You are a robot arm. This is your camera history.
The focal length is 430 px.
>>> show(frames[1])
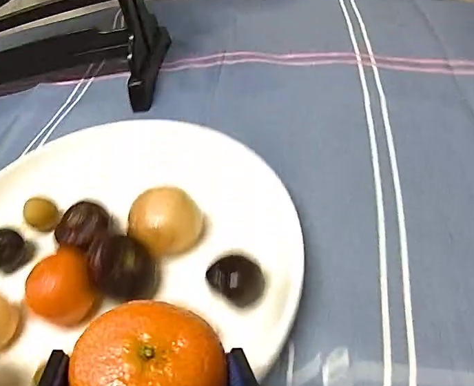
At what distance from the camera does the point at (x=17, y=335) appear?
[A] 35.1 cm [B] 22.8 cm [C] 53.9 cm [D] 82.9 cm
B
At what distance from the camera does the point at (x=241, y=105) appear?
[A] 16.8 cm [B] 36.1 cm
B
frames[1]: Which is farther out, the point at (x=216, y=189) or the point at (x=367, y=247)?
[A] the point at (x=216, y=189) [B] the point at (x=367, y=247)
A
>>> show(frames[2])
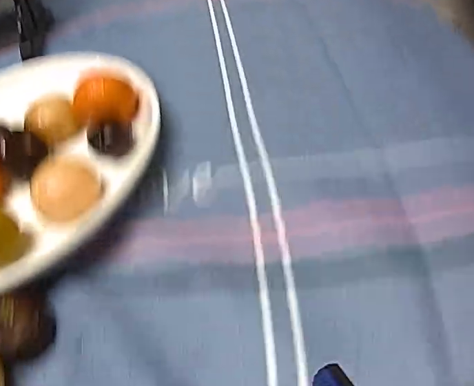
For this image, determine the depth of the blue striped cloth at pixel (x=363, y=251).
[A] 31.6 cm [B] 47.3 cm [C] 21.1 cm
C
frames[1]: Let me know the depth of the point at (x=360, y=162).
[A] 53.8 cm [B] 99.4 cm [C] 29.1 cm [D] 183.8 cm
C
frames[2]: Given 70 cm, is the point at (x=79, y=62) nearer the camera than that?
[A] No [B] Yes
B
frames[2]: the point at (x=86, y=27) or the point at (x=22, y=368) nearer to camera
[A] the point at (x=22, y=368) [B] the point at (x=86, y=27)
A
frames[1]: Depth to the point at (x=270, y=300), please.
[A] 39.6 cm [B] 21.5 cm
B
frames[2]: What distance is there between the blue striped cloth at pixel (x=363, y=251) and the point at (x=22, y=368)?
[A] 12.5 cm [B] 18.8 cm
B
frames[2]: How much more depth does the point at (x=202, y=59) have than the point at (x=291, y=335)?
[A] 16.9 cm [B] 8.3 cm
A
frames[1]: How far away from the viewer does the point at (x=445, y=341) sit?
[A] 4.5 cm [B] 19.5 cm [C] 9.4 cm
B
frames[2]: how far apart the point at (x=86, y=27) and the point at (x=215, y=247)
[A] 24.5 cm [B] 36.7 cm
B
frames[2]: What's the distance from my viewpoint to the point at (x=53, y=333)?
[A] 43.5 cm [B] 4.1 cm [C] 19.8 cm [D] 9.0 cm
C
